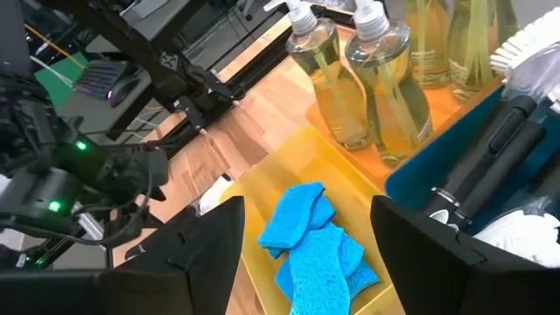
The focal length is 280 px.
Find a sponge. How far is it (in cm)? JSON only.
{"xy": [286, 227], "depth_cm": 36.5}
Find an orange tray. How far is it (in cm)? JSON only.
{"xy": [370, 158], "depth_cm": 42.6}
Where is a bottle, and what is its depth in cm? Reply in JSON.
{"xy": [378, 47], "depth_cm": 25.8}
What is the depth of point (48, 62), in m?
2.794
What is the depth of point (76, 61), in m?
2.881
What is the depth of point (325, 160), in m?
0.472
